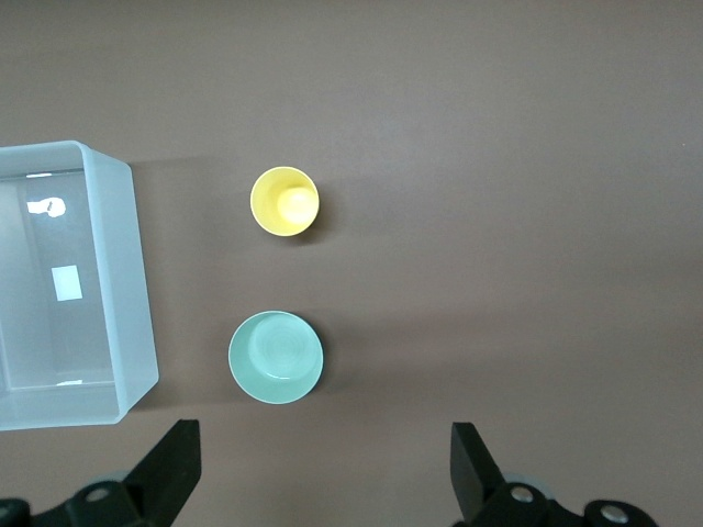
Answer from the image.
<question>Before the grasp: does the pale green bowl @ 277,356 fit within a 6.3 cm grip aperture? Return a boolean.</question>
<answer>False</answer>
<question>Estimate how far from the lens the yellow cup @ 286,201 is. I need it in centimeters. Number only.</question>
<answer>54.9</answer>
<question>If you stretched a string from the yellow cup @ 286,201 straight to the pale green bowl @ 277,356, how long would it be, in centimeters? Number only.</question>
<answer>20.8</answer>
